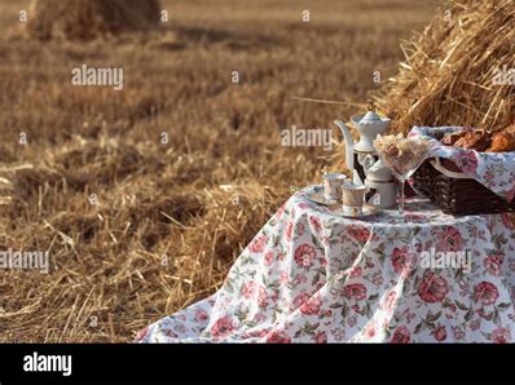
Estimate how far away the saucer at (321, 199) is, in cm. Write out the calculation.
Edge pixels: (311, 188), (331, 206)
Actual size ≈ 12.0 cm
Size in pixels = √((331 - 311)² + (206 - 188)²) = 27 px
Focal length ≈ 900 px
Depth = focal length × actual size / size in pixels = 900 × 12.0 / 27 = 400.0 cm
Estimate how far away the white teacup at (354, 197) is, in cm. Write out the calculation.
Edge pixels: (353, 183), (353, 216)
Actual size ≈ 13.8 cm
Size in pixels = 216 - 183 = 33 px
Depth = focal length × actual size / size in pixels = 900 × 13.8 / 33 = 376.4 cm
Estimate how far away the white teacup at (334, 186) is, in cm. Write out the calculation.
Edge pixels: (334, 173), (334, 203)
Actual size ≈ 13.3 cm
Size in pixels = 203 - 173 = 30 px
Depth = focal length × actual size / size in pixels = 900 × 13.3 / 30 = 399.0 cm
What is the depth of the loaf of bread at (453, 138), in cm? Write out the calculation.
Edge pixels: (441, 138), (466, 134)
Actual size ≈ 11.7 cm
Size in pixels = √((466 - 441)² + (138 - 134)²) = 25 px
Depth = focal length × actual size / size in pixels = 900 × 11.7 / 25 = 421.2 cm
